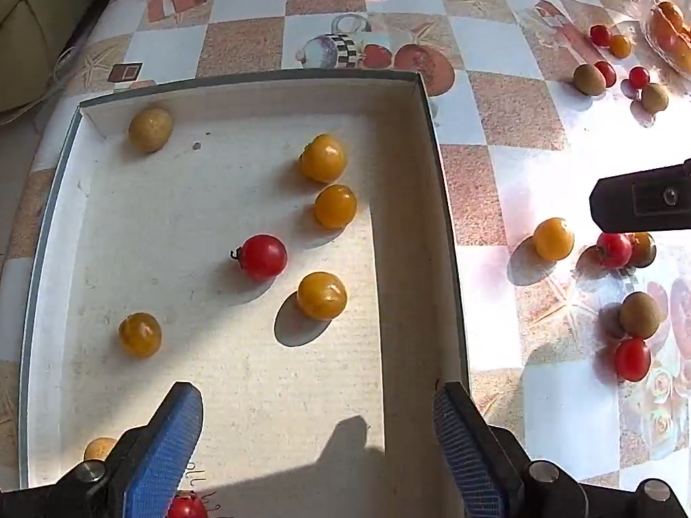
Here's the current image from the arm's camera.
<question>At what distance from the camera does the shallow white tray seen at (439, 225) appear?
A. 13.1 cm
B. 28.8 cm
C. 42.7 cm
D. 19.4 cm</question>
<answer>D.</answer>
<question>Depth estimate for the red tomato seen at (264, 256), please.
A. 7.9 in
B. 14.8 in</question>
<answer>A.</answer>
